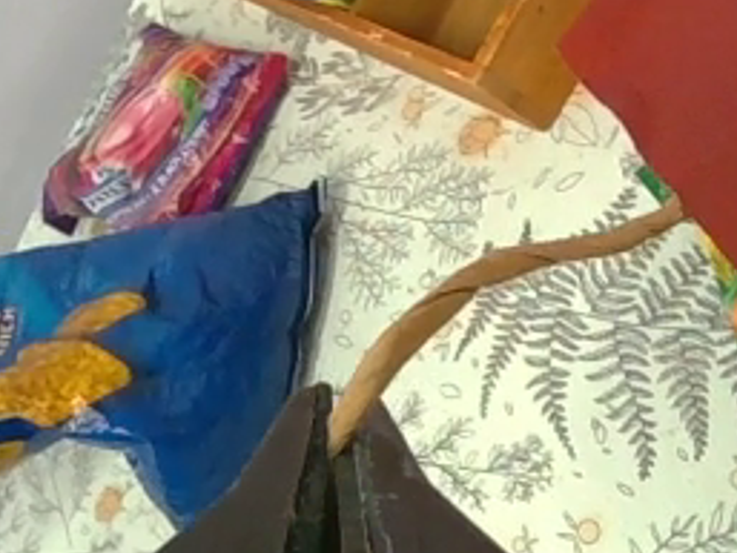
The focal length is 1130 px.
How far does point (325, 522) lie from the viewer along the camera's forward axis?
101 mm

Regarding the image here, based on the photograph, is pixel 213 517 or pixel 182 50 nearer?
pixel 213 517

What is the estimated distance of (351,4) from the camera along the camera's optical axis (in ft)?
1.56

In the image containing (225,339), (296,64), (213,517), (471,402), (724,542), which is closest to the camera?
(213,517)

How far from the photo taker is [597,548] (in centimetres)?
37.1

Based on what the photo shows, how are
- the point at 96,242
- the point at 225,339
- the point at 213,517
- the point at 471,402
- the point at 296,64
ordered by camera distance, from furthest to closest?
the point at 296,64 → the point at 96,242 → the point at 225,339 → the point at 471,402 → the point at 213,517

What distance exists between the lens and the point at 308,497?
10.3 centimetres

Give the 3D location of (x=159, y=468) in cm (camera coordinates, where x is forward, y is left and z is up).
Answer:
(46.6, 8.7, -8.0)

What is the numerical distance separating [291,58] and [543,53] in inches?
7.42

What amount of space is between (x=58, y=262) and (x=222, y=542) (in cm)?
45.3

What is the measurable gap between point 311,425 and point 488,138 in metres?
0.35

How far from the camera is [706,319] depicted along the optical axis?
0.37m

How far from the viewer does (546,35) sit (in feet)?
1.38

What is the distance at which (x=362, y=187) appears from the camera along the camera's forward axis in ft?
1.67

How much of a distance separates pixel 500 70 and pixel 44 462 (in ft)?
1.15

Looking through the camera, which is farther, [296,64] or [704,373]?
[296,64]

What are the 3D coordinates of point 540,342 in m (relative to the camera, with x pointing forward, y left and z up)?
(0.414, -0.063, -0.024)

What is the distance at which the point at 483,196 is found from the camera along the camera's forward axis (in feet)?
1.50

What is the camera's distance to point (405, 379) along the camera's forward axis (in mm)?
453

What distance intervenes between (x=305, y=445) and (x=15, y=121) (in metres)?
0.68

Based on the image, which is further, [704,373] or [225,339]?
[225,339]

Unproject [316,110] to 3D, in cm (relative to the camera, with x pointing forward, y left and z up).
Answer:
(54.8, 2.5, 8.1)
